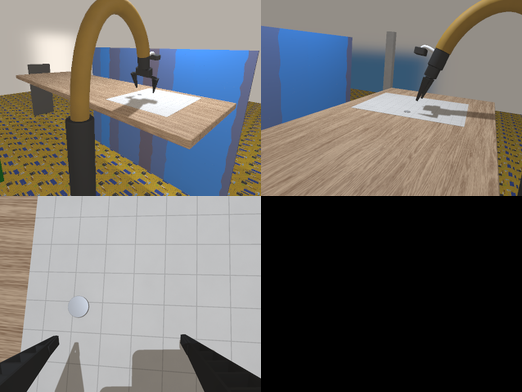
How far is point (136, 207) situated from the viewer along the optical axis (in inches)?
8.20

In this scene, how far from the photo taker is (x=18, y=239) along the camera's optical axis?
0.222 metres

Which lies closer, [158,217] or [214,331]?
[214,331]

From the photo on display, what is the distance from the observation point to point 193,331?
18.6 cm

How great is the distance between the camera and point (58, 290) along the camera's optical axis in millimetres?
208

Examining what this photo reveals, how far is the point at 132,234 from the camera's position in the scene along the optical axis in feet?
0.673

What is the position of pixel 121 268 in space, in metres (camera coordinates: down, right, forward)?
(-0.027, -0.010, 0.202)

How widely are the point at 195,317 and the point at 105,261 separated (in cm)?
10.8

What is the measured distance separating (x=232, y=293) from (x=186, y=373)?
0.088 metres

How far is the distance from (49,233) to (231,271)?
0.200 metres

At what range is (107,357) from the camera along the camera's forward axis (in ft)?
0.632

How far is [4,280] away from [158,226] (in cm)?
18.3

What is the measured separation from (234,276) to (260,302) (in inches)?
1.31

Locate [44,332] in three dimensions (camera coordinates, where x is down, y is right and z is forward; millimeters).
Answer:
(41, -92, 204)

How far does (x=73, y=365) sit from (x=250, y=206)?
0.243m

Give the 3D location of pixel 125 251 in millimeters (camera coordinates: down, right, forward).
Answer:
(-45, -5, 204)

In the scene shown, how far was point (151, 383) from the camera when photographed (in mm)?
184

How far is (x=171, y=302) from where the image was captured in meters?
0.191

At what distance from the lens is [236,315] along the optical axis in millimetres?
183
